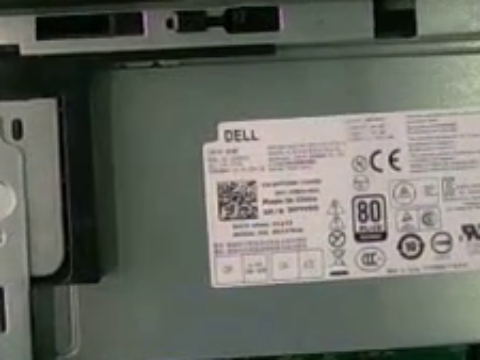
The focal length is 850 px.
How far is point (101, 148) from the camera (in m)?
0.21
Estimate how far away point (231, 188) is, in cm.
21.7
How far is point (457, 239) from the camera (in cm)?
21.8
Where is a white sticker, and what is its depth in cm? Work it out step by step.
Position in the image: (359, 197)
Edges: (349, 115), (358, 276)
Size in the image = sqrt((358 - 349)^2 + (276 - 115)^2) = 161 px
Physical size ≈ 4.2 cm
Depth = focal length * physical size / size in the image = 850 * 4.2 / 161 = 22.2 cm
